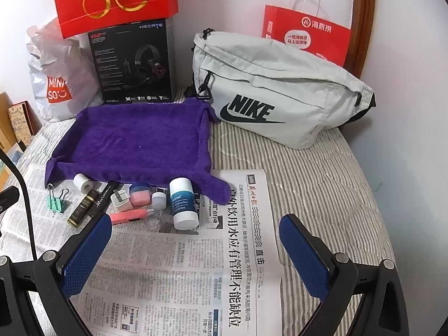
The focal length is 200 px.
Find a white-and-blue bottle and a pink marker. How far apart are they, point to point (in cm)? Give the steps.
White-and-blue bottle: at (182, 203), depth ≈ 27.4 cm
Pink marker: at (131, 215), depth ≈ 28.3 cm
Gap across the image ≈ 8.3 cm
Depth gap = 28.3 − 27.4 = 0.9 cm
Straight-line distance = √(gap across the image² + depth gap²) = √(8.3² + 0.9²) = 8.3 cm
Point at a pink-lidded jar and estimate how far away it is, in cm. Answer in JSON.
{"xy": [140, 194], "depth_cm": 30.3}
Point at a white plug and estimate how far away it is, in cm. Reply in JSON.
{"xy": [121, 198], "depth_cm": 28.7}
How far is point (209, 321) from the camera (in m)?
0.184
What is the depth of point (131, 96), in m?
0.514
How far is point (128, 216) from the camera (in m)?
0.282
